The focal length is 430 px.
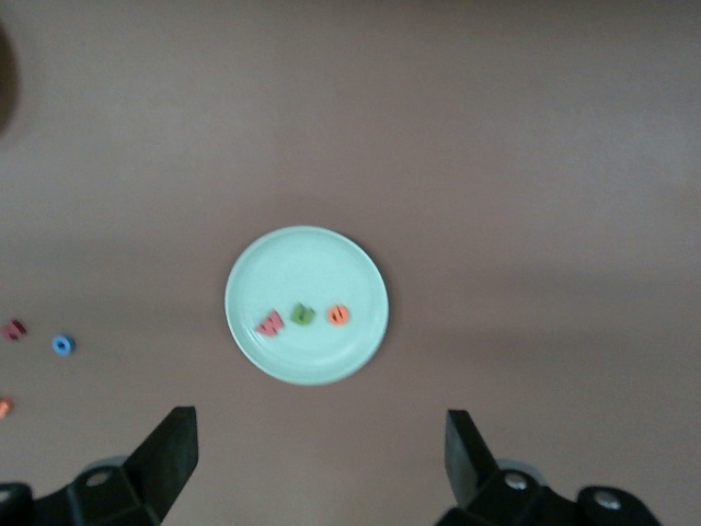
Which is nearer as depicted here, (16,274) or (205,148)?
(205,148)

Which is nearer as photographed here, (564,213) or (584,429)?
(564,213)

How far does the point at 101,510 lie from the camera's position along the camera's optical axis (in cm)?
9.5

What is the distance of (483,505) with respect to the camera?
95 millimetres

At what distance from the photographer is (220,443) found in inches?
23.09

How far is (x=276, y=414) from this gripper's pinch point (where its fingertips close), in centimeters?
44.4

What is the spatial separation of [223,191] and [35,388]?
15.49 inches

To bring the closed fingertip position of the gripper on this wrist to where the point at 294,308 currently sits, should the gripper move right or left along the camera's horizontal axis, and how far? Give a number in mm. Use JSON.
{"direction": "left", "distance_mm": 64}

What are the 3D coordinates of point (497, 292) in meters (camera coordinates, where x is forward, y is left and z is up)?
(0.524, -0.179, -0.034)

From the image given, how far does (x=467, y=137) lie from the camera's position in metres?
0.492

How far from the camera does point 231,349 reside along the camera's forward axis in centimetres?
55.9

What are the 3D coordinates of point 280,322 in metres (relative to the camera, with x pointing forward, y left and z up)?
(0.541, 0.092, -0.074)

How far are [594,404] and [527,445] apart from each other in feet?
0.331

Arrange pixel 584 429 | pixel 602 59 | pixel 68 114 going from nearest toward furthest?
pixel 602 59 → pixel 68 114 → pixel 584 429

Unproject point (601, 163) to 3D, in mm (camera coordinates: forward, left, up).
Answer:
(489, -289, 117)

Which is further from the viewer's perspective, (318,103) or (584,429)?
(584,429)

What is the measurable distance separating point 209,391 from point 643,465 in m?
0.587

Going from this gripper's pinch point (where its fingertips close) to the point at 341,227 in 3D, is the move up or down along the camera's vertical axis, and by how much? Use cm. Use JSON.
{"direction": "up", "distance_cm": 10.5}

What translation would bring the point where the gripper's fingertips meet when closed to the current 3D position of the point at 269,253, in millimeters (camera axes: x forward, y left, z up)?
(359, 92, 73)

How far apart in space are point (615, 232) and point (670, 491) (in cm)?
36.2

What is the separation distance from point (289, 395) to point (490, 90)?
45.3cm

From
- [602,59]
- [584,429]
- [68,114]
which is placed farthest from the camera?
[584,429]

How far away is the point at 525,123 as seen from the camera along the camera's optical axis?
486 millimetres

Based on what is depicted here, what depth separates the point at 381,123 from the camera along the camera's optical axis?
1.621ft

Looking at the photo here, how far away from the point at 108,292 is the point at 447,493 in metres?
0.531

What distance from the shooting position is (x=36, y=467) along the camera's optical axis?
0.610 m

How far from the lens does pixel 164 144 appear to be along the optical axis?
51.2 centimetres
